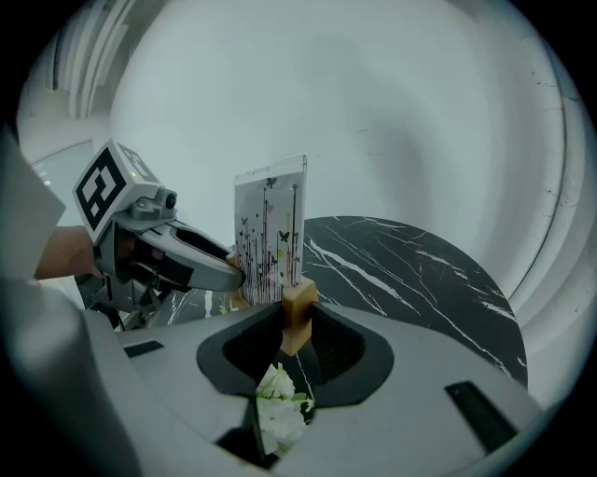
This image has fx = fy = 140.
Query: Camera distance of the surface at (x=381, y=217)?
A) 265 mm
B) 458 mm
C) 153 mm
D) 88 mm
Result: B) 458 mm
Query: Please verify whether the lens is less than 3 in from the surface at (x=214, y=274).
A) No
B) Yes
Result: A) No
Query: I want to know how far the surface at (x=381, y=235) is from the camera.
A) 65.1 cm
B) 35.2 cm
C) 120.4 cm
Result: B) 35.2 cm
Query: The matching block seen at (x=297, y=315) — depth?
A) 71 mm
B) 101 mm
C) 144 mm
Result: B) 101 mm
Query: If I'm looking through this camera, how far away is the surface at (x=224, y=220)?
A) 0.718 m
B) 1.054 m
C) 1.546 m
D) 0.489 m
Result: A) 0.718 m
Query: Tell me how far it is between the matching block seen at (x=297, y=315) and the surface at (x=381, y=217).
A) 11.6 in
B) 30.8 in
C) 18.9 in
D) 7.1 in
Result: C) 18.9 in
